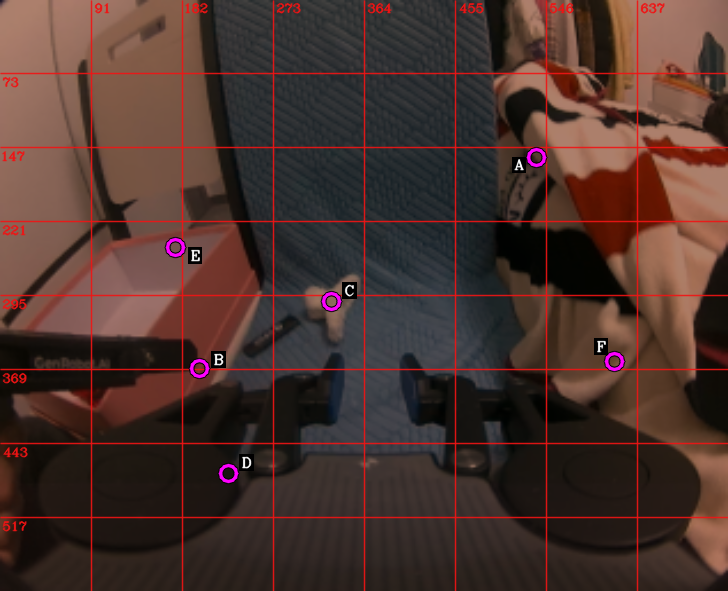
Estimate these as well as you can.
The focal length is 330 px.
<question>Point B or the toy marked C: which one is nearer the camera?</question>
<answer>Point B.</answer>
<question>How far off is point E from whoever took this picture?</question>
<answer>0.506 m.</answer>
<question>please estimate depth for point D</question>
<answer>0.049 m.</answer>
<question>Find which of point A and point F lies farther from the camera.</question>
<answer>Point A.</answer>
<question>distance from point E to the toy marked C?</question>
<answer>0.299 m.</answer>
